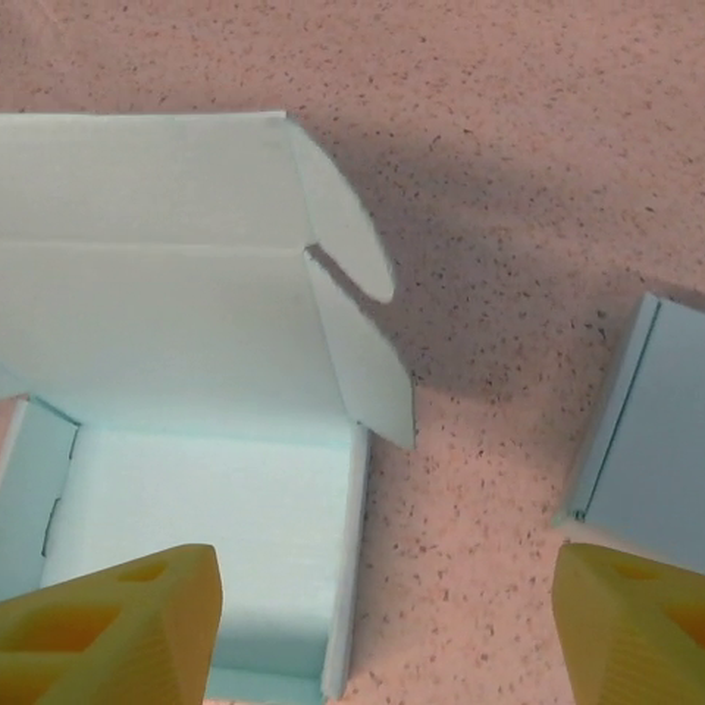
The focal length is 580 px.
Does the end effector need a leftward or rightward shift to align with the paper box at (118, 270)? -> left
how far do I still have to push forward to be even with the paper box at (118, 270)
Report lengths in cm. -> 8.8
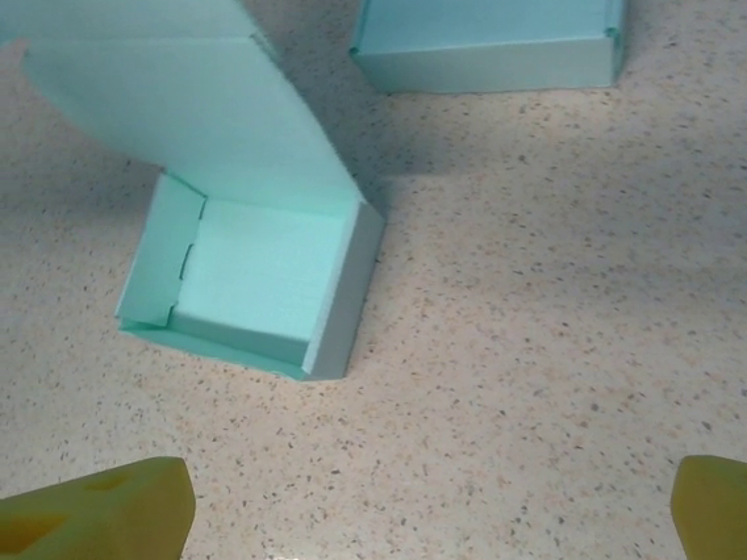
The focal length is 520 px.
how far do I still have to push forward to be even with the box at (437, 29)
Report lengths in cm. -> 25.6
